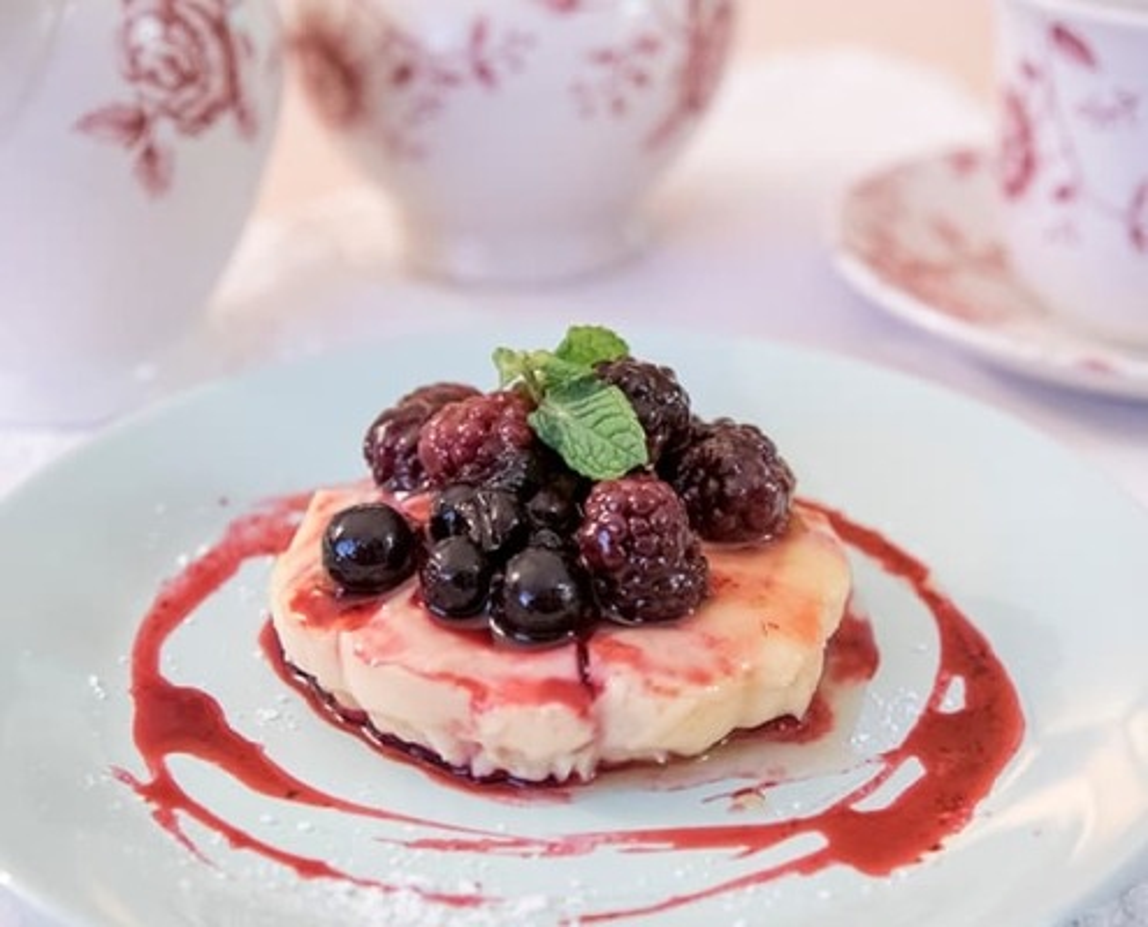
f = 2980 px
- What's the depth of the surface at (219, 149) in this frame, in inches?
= 21.4
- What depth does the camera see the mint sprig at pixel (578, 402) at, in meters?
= 0.451
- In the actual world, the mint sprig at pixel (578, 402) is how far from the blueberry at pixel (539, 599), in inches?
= 1.4
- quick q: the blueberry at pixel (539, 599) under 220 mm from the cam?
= no
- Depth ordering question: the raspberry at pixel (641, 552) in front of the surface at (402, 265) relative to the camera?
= yes
